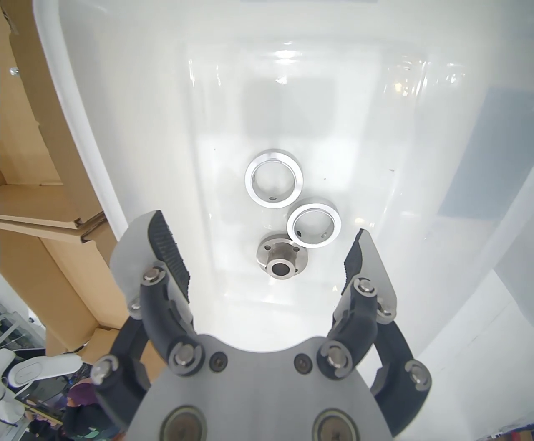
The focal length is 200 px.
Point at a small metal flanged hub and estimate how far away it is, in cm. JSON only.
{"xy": [278, 256], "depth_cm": 20.0}
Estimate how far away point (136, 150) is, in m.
0.18
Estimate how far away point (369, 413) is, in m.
0.05
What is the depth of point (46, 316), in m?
0.31
